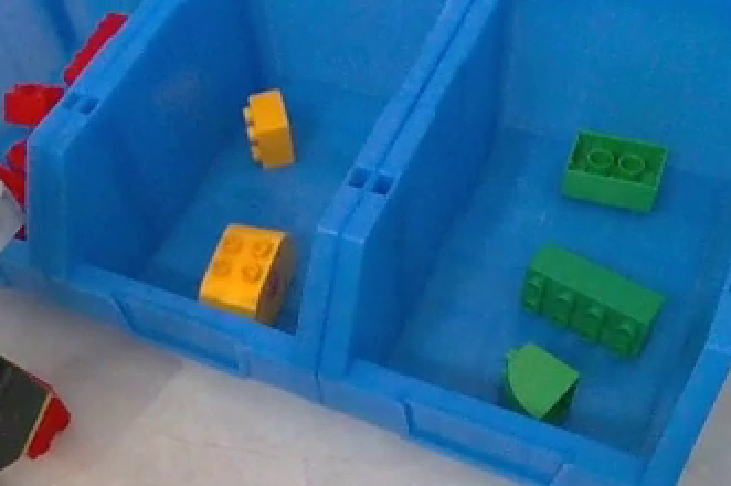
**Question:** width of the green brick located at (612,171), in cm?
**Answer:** Looks like 4.8 centimetres.

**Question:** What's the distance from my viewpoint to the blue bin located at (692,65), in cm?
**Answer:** Somewhere near 42.7 centimetres.

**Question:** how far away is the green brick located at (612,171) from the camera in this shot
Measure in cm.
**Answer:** That's 47.1 centimetres.

